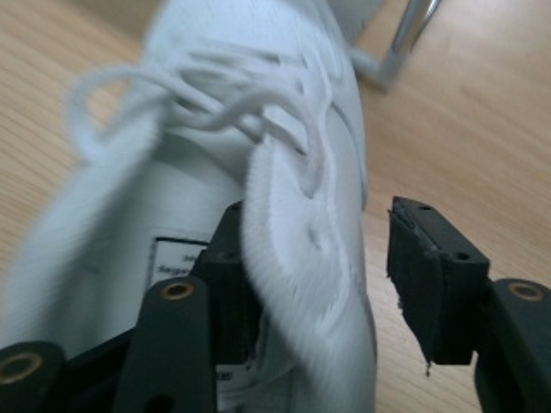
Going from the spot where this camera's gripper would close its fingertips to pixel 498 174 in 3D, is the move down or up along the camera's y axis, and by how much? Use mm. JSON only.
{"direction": "up", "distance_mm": 24}

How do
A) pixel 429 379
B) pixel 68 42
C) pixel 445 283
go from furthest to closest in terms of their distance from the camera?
1. pixel 68 42
2. pixel 429 379
3. pixel 445 283

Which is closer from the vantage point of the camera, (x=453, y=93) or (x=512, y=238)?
(x=512, y=238)

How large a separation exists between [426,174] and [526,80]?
4.22 inches

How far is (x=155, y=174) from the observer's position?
96 mm

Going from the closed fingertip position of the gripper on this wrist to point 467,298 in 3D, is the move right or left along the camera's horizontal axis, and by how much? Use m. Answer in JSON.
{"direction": "right", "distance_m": 0.023}

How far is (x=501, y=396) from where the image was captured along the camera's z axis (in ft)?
0.206

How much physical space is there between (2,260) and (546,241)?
26.5cm

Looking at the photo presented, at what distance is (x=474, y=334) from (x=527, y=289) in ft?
0.047

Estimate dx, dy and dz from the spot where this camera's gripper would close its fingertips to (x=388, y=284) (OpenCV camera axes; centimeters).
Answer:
(3.9, 3.1, 6.5)

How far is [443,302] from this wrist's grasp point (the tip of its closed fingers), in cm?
4.6

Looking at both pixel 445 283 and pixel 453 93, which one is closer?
pixel 445 283

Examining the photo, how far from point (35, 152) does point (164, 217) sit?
0.135 m

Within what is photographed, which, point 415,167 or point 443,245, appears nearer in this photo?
point 443,245

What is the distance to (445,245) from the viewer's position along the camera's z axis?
0.249 ft

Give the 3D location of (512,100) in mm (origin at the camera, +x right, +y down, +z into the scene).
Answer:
(148, -66, 224)

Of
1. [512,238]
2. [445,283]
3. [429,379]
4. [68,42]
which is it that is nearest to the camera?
[445,283]

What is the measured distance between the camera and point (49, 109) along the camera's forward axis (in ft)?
0.654

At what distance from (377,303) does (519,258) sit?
8.1 centimetres

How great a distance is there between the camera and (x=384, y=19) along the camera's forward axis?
238mm

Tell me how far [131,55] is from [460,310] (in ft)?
0.702

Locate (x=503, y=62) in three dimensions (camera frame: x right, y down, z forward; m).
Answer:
(0.149, -0.094, 0.235)

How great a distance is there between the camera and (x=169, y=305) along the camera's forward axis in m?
0.065

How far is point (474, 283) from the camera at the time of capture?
70mm

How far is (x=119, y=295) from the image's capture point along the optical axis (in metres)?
0.093

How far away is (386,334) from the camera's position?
0.551ft

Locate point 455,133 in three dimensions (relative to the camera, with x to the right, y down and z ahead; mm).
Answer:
(105, -43, 212)
